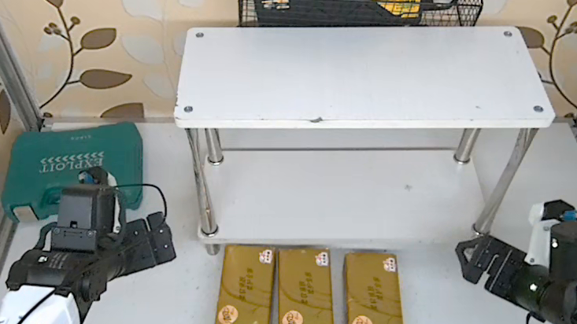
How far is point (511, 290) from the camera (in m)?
0.741
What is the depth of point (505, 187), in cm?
87.2
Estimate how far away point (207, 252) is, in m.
1.024
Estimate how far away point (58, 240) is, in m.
0.629
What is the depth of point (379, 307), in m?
0.881
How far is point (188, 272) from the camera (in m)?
1.008
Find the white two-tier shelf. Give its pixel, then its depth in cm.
(405, 133), 122.8 cm
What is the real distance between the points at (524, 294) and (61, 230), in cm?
55.4
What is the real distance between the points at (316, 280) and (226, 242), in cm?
16.6
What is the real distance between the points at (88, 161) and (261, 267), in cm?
40.7
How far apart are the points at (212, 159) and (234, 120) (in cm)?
32.8
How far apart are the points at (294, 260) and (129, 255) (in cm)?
30.4
